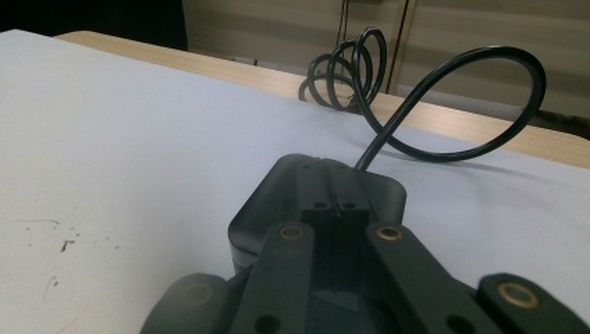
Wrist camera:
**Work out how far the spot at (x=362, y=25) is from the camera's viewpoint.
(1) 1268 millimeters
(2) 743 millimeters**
1

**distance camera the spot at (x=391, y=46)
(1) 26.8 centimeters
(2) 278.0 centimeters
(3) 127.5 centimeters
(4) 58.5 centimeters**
3

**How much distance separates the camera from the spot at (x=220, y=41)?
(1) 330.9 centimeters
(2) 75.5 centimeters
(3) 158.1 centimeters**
3

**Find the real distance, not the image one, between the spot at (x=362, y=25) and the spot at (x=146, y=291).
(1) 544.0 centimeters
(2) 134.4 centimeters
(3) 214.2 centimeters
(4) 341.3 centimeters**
2

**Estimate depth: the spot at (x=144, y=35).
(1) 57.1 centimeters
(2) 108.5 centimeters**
2

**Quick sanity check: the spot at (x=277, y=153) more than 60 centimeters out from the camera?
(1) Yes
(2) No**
2

